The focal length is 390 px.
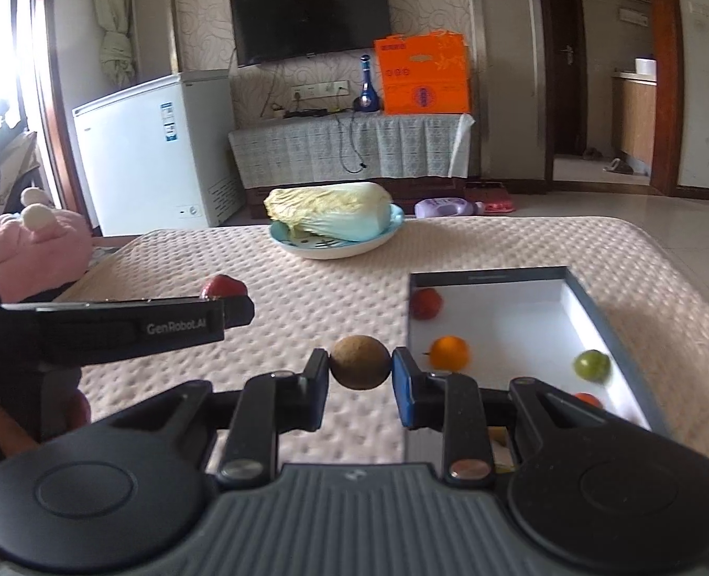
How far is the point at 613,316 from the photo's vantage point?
34.5cm

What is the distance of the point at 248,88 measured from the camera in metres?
2.08

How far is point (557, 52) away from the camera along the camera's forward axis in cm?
255.2

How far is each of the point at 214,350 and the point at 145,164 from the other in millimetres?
1820

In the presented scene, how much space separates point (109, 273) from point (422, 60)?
152.7cm

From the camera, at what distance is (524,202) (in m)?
1.98

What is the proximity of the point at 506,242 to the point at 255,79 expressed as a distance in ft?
6.88

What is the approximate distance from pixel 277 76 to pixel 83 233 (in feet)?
6.15

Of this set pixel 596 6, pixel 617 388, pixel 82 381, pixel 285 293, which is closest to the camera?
pixel 617 388

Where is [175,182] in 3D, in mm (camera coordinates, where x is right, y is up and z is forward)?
(-923, 530, 1800)

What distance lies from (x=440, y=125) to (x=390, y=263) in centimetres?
137.1

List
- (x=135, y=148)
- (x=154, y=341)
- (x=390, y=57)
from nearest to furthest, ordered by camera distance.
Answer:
(x=154, y=341) → (x=390, y=57) → (x=135, y=148)

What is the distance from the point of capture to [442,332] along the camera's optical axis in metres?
0.36

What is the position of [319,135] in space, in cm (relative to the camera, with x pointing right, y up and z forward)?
(-16.8, 73.3, 177.2)

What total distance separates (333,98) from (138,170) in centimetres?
117.4

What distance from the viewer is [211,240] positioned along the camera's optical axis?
2.119 feet

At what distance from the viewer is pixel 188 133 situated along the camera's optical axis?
1648mm

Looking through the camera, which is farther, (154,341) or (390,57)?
(390,57)

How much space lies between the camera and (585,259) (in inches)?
17.87

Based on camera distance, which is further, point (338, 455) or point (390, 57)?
point (390, 57)

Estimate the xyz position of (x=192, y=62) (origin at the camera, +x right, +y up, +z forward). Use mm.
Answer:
(-1049, 1428, 2028)

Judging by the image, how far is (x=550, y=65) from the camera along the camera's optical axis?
5.532 ft

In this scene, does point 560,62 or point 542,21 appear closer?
point 542,21
